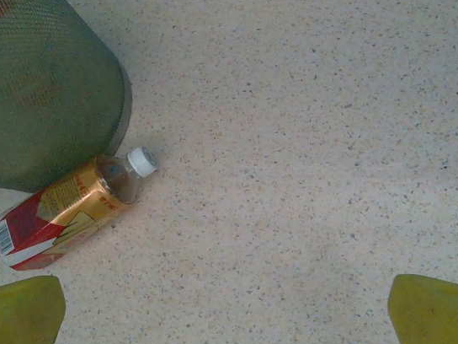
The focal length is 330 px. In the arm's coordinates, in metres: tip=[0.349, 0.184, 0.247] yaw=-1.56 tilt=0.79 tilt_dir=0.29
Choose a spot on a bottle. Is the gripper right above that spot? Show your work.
Bottle: pixel (36, 233)
Spot straight below the gripper: (292, 273)
Offset right in the image ≈ -0.241 m
Offset up in the image ≈ 0.041 m
Image right, in the arm's axes = (cos(yaw), sin(yaw)) = (cos(-1.56), sin(-1.56)) = (0.011, -1.000)
Image up, in the arm's axes = (-sin(yaw), cos(yaw)) = (1.000, 0.011)
Move = offset right × image right + offset up × image up = -0.241 × (0.011, -1.000) + 0.041 × (1.000, 0.011) = (0.038, 0.241) m
Goal = tip + move = (0.349, 0.184) + (0.038, 0.241) = (0.387, 0.425) m
Length of the move = √(0.038² + 0.241²) = 0.244 m
Lined up (within 0.02 m)? 0.244 ≥ 0.02, so no
